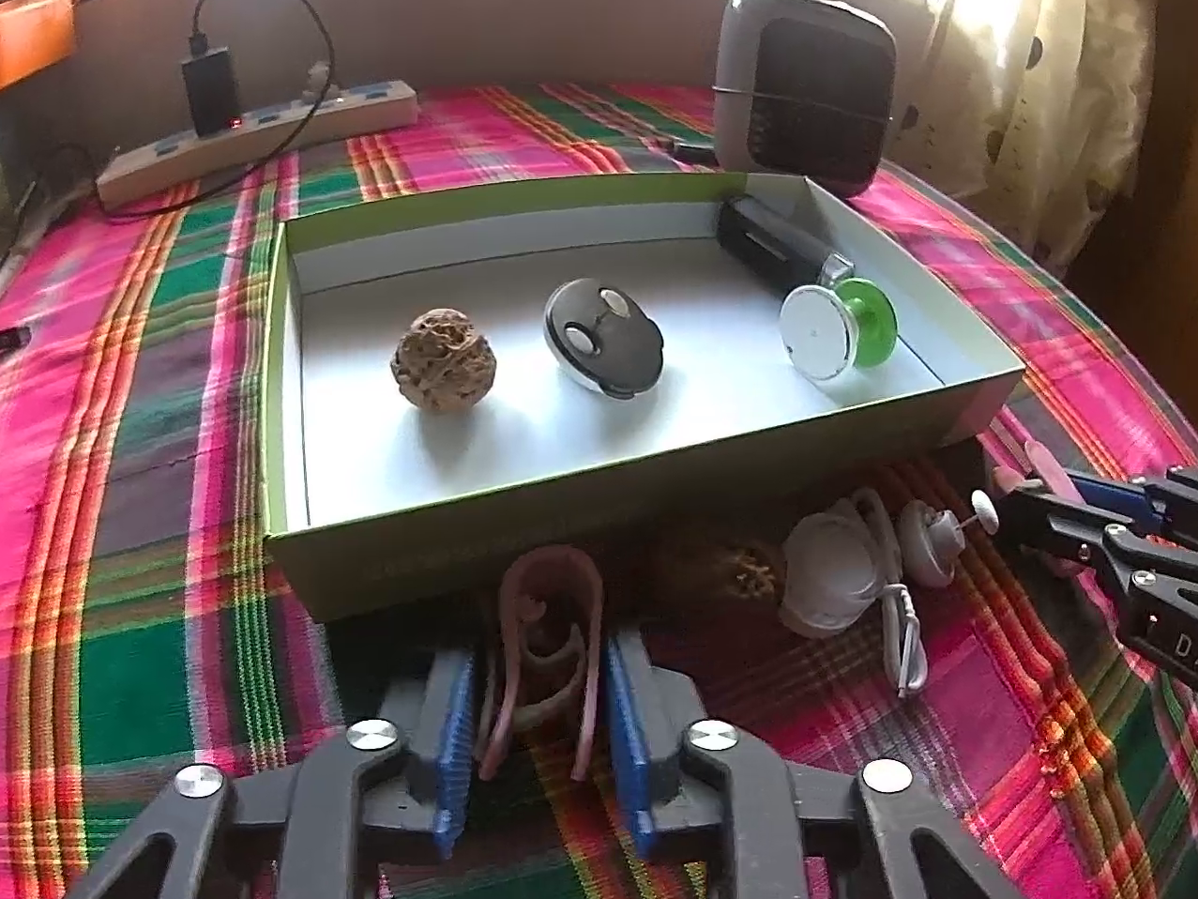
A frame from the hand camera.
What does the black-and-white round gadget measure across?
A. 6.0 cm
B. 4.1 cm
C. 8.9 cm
B.
